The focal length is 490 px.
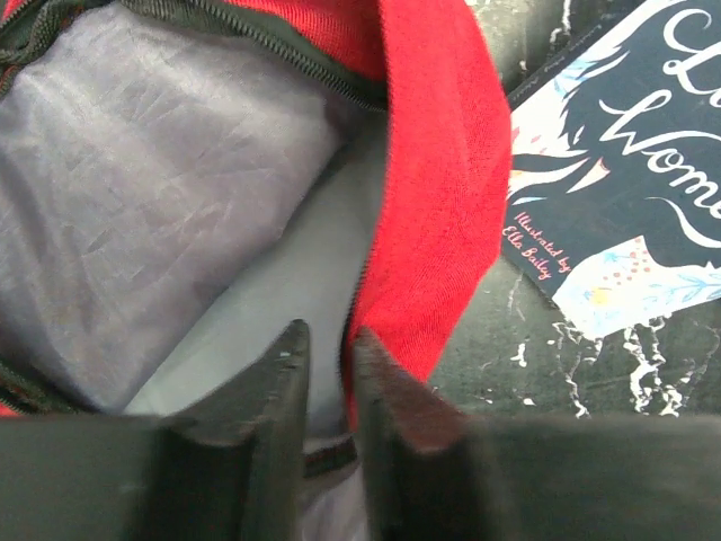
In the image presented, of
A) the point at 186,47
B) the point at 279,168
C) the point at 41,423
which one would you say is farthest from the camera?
the point at 279,168

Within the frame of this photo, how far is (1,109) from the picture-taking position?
0.18 meters

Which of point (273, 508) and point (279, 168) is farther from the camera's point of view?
point (279, 168)

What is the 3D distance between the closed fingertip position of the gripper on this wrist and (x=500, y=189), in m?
0.08

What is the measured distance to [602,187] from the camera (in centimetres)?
22.6

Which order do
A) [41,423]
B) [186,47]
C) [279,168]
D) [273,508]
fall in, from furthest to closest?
[279,168]
[186,47]
[273,508]
[41,423]

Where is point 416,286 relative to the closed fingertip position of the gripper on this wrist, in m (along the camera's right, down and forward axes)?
(0.027, -0.014, 0.005)

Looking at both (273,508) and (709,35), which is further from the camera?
(709,35)

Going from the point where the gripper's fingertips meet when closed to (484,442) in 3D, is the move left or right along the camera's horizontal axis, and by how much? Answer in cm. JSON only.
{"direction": "right", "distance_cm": 1.8}

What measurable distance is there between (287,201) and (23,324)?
12.8cm

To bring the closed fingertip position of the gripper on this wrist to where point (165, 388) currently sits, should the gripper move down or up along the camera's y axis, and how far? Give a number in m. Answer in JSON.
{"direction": "down", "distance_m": 0.044}

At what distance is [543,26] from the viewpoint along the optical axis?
243mm

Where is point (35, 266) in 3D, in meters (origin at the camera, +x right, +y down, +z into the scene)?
(-0.138, -0.002, 0.199)

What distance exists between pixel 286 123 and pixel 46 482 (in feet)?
0.60

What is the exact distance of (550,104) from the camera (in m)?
0.21

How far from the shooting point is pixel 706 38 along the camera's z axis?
17.8 cm

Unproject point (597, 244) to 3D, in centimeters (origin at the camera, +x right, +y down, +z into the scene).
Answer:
(11.7, -1.3, 24.5)

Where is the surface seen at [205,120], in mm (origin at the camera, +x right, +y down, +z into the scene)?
(-61, -59, 189)

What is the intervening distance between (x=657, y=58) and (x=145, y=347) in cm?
24.6

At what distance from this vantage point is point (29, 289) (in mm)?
201

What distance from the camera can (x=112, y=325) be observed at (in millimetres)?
214

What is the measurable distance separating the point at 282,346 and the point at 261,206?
10.6cm

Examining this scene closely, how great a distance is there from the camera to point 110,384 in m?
0.22

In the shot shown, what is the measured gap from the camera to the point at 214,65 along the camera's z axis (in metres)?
0.18

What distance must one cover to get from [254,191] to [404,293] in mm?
90

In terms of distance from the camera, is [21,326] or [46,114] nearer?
[46,114]

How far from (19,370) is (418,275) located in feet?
0.61
